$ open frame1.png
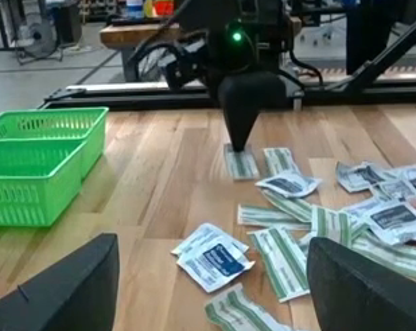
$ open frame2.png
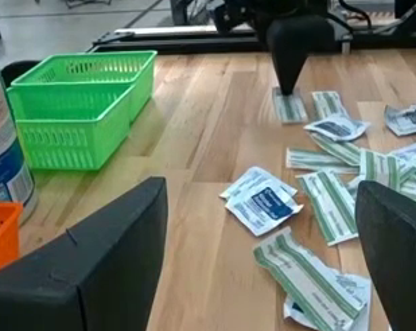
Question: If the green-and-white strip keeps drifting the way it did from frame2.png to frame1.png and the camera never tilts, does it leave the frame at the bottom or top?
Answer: bottom

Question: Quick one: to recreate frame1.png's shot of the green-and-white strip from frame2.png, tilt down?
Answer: no

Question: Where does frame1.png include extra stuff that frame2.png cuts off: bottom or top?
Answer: top

